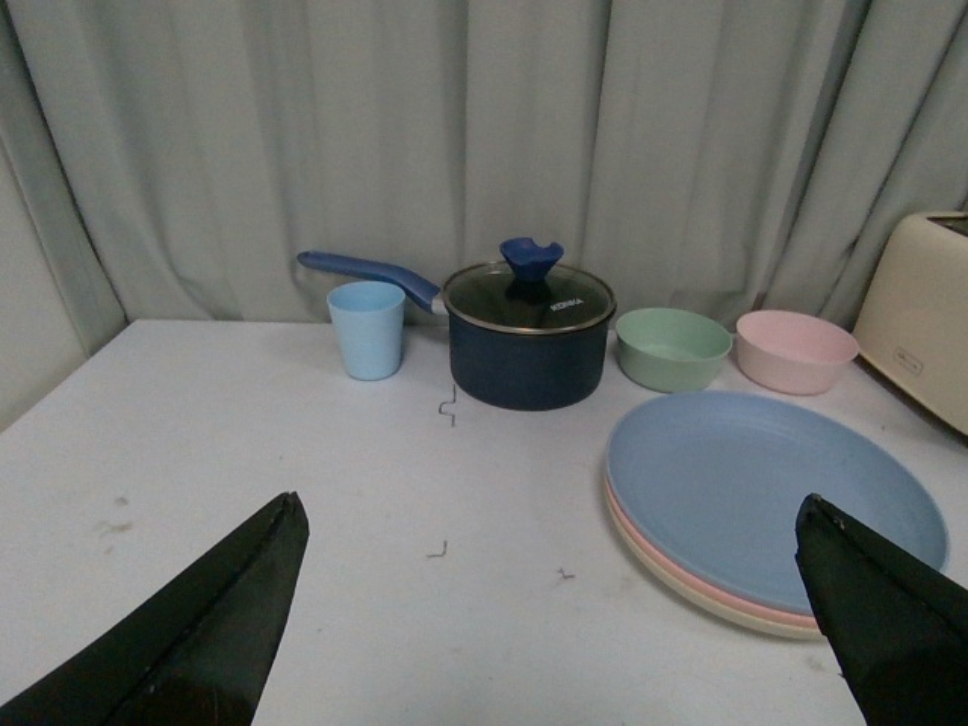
Question: I'm wondering whether the blue cup is less wide than 0.03 m. Return JSON.
Answer: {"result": false}

Question: How long is it, the blue cup (meters)? Round it. Return JSON.
Answer: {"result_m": 0.10}

